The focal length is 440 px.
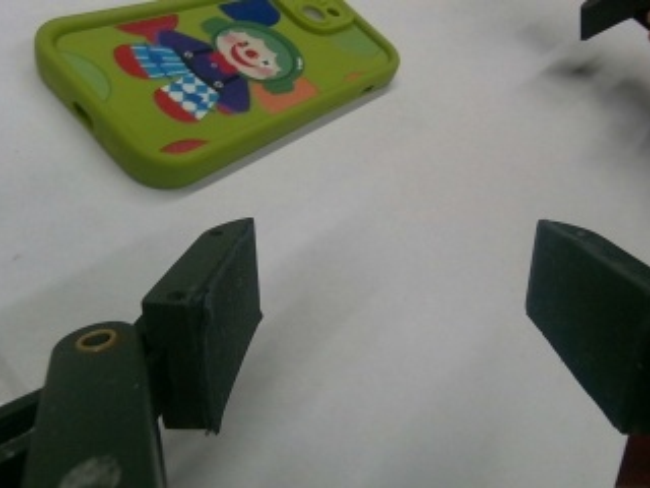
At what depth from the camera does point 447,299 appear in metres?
0.174

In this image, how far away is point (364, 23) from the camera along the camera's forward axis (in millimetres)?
234

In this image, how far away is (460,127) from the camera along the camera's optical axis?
0.238 metres

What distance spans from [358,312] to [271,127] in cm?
8.2

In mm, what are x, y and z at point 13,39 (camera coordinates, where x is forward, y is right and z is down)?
(168, -114, -75)

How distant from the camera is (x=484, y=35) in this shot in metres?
0.307

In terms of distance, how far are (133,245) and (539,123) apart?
248 mm

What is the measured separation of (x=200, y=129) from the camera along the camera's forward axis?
0.536 ft

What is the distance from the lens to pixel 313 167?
0.608 feet

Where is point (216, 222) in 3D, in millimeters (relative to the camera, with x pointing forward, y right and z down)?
(157, -38, -7)

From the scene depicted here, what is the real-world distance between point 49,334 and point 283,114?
113mm

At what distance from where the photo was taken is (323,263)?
16.3 cm

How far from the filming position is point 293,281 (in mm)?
155

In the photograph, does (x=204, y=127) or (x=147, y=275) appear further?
(x=204, y=127)

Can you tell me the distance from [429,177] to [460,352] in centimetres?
8.5

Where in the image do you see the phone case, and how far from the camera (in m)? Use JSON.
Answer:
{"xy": [214, 82], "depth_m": 0.177}

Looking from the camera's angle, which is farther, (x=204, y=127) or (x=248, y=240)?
(x=204, y=127)
